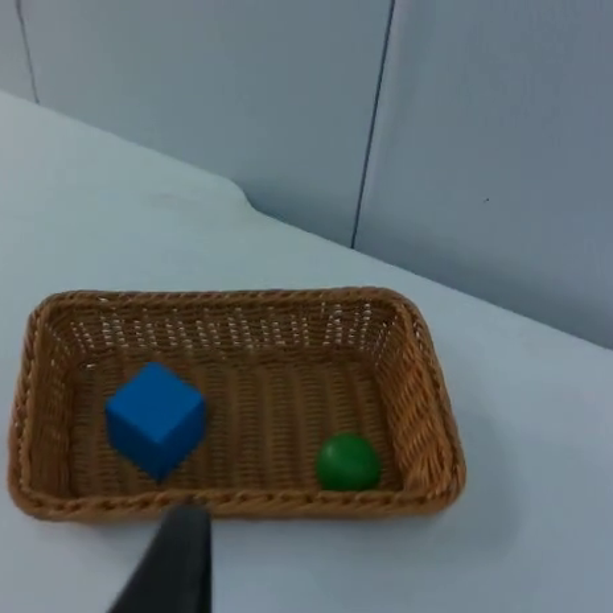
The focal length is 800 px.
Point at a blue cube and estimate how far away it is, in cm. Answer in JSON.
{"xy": [156, 418], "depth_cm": 53.4}
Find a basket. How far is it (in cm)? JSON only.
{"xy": [33, 396], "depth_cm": 55.7}
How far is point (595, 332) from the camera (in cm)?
70.2
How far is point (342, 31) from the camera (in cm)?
64.9
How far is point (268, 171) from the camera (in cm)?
79.0
